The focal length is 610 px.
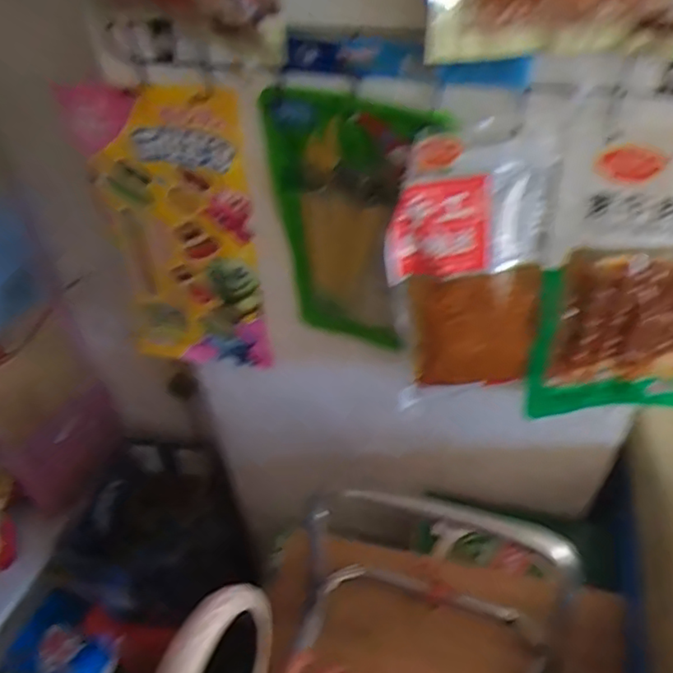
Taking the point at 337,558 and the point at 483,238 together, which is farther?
the point at 337,558

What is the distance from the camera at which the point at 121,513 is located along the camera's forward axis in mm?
1003

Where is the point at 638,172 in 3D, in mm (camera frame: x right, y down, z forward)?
(196, -106, 395)

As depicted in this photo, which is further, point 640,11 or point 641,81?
point 641,81

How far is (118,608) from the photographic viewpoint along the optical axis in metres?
1.011

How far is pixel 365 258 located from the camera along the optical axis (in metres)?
0.512

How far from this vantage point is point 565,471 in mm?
648

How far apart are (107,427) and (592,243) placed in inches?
31.26

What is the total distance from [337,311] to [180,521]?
60.1 cm

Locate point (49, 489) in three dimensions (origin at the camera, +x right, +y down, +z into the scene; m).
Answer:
(-0.466, 0.248, 0.989)

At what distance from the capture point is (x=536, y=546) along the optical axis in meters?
0.486

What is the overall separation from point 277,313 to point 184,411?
37.8 centimetres

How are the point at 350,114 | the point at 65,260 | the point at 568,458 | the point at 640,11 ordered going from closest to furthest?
the point at 640,11 < the point at 350,114 < the point at 568,458 < the point at 65,260

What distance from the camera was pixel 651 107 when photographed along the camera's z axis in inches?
15.01

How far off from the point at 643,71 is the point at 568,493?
45.4cm

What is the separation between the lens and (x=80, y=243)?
0.962 m

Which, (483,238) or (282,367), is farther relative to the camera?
(282,367)

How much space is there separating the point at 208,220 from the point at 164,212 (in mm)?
39

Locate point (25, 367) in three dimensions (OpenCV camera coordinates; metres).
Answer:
(-0.432, 0.043, 0.846)

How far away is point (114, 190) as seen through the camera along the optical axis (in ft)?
1.763

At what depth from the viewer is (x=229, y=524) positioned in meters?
0.967

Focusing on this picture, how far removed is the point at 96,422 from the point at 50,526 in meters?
0.216

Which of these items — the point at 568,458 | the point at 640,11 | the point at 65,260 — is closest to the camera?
the point at 640,11
